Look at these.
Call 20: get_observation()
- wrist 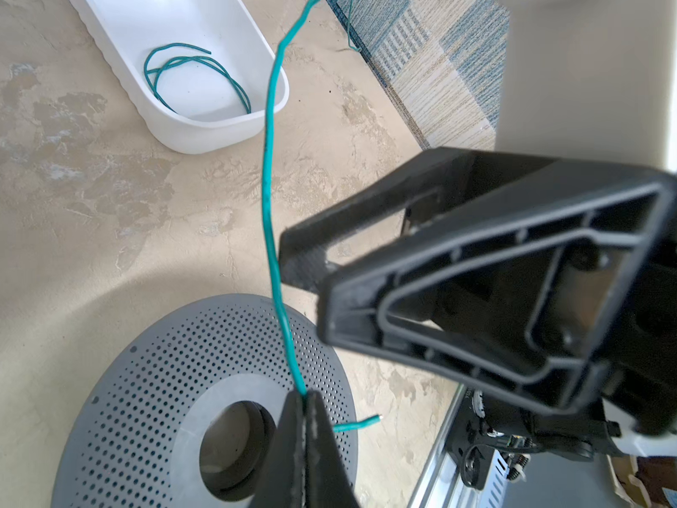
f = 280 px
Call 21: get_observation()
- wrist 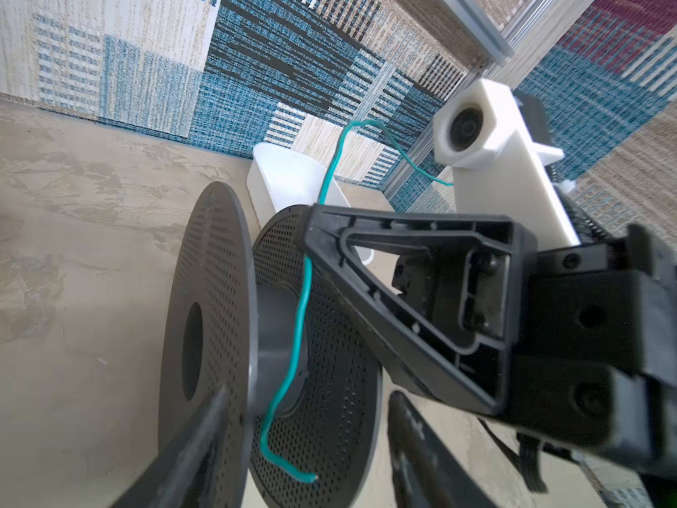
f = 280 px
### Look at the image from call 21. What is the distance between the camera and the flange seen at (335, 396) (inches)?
5.9 inches.

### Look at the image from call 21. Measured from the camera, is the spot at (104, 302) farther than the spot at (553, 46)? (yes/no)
No.

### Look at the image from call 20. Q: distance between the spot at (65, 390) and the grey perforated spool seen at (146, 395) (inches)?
3.4 inches.

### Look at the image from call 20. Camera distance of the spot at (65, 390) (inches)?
7.5 inches.

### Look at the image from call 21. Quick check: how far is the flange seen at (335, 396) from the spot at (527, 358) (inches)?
3.5 inches.

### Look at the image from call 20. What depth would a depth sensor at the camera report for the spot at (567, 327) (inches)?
3.4 inches.

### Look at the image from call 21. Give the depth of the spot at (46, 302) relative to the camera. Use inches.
8.6 inches.

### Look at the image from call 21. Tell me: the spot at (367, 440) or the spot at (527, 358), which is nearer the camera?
The spot at (527, 358).

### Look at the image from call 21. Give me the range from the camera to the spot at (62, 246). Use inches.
9.8 inches.

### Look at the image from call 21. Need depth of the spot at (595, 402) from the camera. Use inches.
3.2 inches.

